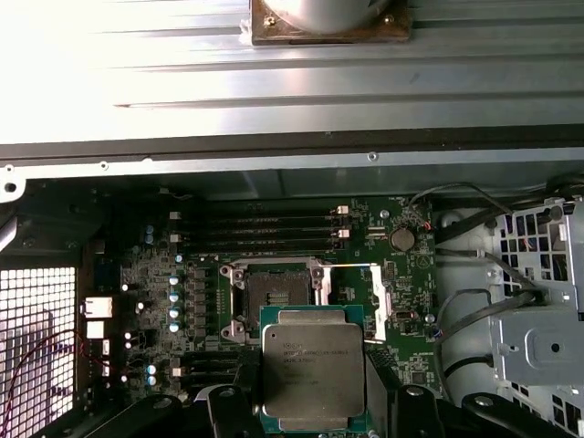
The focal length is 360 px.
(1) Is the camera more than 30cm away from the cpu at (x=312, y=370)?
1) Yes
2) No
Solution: 2)
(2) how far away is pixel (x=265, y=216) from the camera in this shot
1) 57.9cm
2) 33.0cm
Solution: 2)
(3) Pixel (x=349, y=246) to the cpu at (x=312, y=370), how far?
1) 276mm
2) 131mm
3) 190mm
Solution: 3)
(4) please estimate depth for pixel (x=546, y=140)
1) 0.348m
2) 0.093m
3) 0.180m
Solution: 3)
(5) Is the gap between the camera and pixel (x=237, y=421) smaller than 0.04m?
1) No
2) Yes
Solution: 1)
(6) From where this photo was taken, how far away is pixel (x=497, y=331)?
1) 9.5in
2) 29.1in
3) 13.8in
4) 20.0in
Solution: 1)
